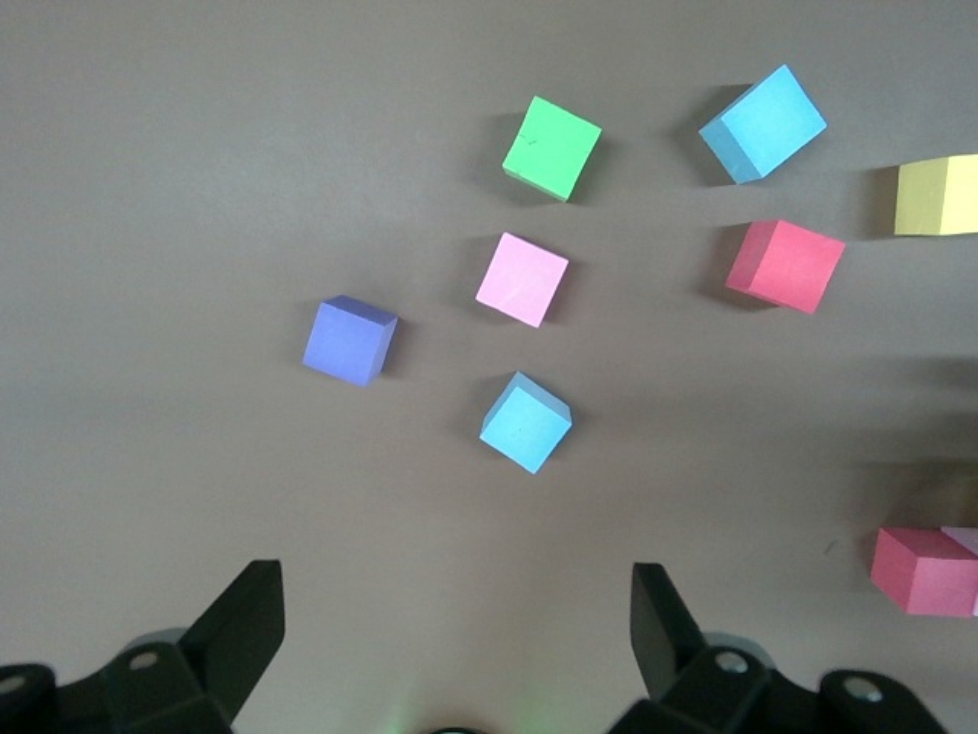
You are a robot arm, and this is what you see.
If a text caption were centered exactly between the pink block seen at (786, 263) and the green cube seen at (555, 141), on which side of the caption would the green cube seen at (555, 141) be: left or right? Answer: Left.
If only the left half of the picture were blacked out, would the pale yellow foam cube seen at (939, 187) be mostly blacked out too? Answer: No.
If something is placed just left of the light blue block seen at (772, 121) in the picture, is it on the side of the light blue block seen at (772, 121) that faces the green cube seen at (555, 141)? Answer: Yes.
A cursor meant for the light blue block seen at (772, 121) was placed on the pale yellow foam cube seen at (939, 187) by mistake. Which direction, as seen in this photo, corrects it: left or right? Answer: Left.
